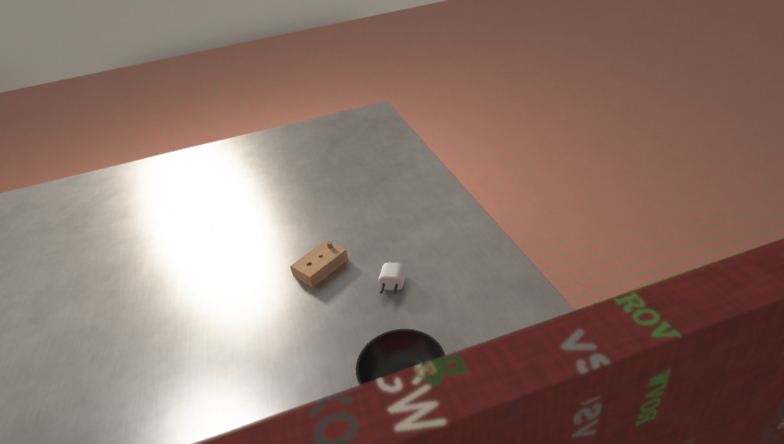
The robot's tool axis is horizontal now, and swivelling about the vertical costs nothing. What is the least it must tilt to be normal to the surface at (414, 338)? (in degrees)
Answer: 30
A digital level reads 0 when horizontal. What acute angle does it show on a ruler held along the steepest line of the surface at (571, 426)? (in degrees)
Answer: 90
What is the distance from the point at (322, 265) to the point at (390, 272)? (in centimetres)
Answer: 11.0
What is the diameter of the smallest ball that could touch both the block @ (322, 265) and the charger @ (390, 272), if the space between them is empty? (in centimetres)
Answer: 7.2
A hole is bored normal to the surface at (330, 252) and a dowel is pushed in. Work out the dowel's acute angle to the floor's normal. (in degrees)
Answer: 1
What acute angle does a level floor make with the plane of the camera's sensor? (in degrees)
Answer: 55
